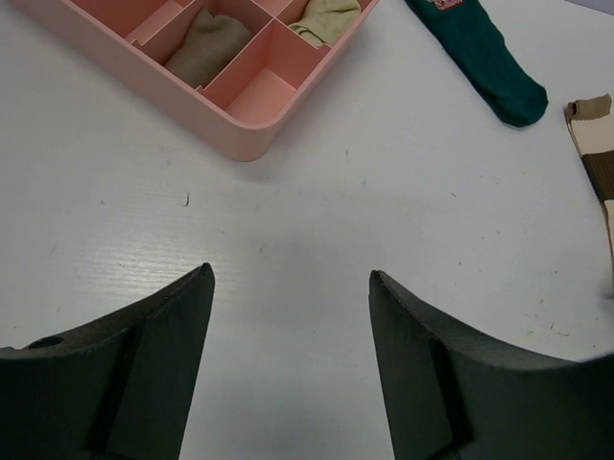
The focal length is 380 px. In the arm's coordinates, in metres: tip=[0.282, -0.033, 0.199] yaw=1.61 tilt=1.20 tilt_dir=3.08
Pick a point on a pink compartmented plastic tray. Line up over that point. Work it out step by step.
Pink compartmented plastic tray: at (241, 134)
Spot straight below the gripper: (243, 317)
Offset right in the picture ≈ -0.018 m
Offset up in the picture ≈ 0.131 m
Picture right, in the arm's axes = (cos(yaw), sin(yaw)) = (cos(1.61), sin(1.61)) = (-0.039, 0.999)
Picture up, in the arm's axes = (-sin(yaw), cos(yaw)) = (-0.999, -0.039)
Move = offset right × picture right + offset up × picture up = -0.018 × (-0.039, 0.999) + 0.131 × (-0.999, -0.039) = (-0.130, -0.023) m
Goal = tip + move = (0.282, -0.033) + (-0.130, -0.023) = (0.152, -0.056) m
Distance to move = √((-0.130)² + (-0.023)²) = 0.132 m
Lined up to begin with (within 0.02 m)? 0.132 ≥ 0.02, so no
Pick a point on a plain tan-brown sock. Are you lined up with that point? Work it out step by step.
Plain tan-brown sock: at (207, 48)
Spot straight below the gripper: (243, 317)
Offset right in the picture ≈ -0.051 m
Offset up in the picture ≈ 0.213 m
Picture right, in the arm's axes = (cos(yaw), sin(yaw)) = (cos(1.61), sin(1.61)) = (-0.039, 0.999)
Picture up, in the arm's axes = (-sin(yaw), cos(yaw)) = (-0.999, -0.039)
Move = offset right × picture right + offset up × picture up = -0.051 × (-0.039, 0.999) + 0.213 × (-0.999, -0.039) = (-0.211, -0.059) m
Goal = tip + move = (0.282, -0.033) + (-0.211, -0.059) = (0.071, -0.092) m
Distance to move = √((-0.211)² + (-0.059)²) = 0.219 m
Lined up (within 0.02 m)? 0.219 ≥ 0.02, so no
